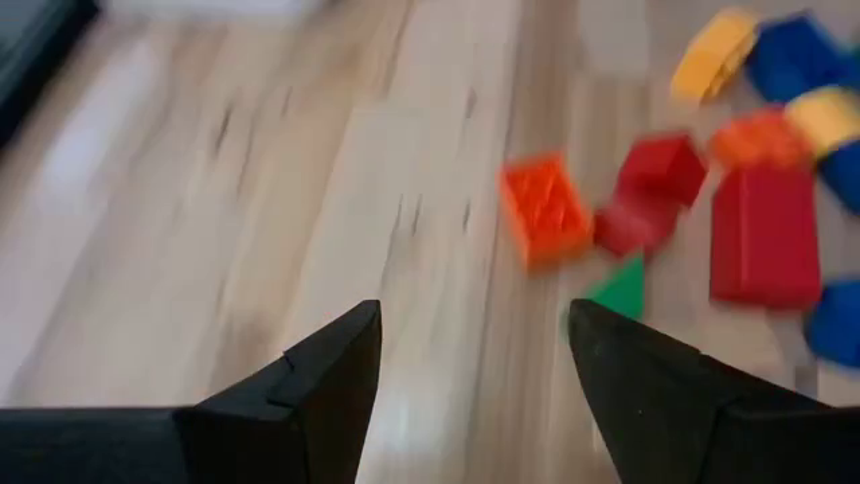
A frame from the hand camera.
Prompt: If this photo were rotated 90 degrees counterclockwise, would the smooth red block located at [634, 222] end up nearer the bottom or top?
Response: top

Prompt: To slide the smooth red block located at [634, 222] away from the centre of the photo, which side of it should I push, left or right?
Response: left

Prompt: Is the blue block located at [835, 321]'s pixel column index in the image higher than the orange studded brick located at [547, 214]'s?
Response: yes

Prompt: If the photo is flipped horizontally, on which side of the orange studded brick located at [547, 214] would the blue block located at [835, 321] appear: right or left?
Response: left

